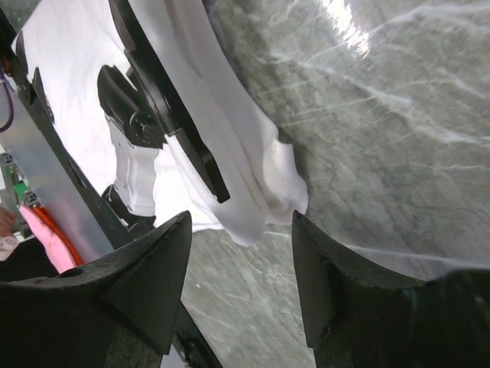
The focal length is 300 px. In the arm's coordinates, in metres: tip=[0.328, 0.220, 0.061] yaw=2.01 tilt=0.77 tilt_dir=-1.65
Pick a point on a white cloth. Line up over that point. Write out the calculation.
White cloth: at (70, 36)
Going straight down, the gripper lands at: (248, 213)
Error right in the image ≈ -0.162 m
Error up in the image ≈ 0.075 m
Image right, in the arm's axes = (cos(yaw), sin(yaw)) = (cos(2.01), sin(2.01)) = (-0.425, 0.905)
Image up, in the arm's axes = (-sin(yaw), cos(yaw)) = (-0.905, -0.425)
Move = error right × image right + error up × image up = -0.162 × (-0.425, 0.905) + 0.075 × (-0.905, -0.425) = (0.001, -0.178) m
Goal = tip + move = (0.328, 0.220) + (0.001, -0.178) = (0.329, 0.042) m
Distance to move = √(0.001² + (-0.178)²) = 0.178 m
Lined up to begin with (within 0.02 m)? 0.178 ≥ 0.02, so no
